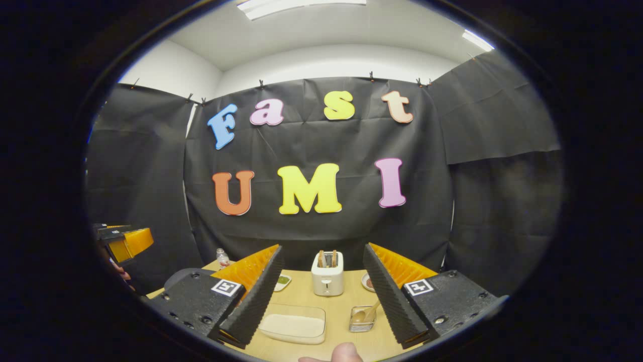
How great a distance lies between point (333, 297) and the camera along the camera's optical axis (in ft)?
1.725

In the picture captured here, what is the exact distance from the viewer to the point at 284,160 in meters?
0.970

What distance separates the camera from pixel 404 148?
3.037 feet

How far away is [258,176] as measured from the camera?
3.126 feet

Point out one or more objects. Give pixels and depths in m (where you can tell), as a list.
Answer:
- clear chopstick holder (362, 319)
- white toaster (327, 278): 0.526 m

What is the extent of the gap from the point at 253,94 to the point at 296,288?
1.438 m

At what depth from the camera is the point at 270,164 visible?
964 millimetres

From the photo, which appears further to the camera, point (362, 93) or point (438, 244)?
point (362, 93)

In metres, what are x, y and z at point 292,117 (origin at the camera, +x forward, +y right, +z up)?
(0.992, -0.198, 0.498)

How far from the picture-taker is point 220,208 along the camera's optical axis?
36.29 inches

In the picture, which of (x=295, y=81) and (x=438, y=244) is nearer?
(x=438, y=244)

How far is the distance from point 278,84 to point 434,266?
1948mm

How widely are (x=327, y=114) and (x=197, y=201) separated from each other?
114.8 cm

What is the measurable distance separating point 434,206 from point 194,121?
6.296 ft

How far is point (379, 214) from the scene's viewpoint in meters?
0.898

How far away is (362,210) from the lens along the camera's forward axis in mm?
907

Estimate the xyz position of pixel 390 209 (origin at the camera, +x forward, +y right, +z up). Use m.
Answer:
(0.899, 0.405, -0.176)
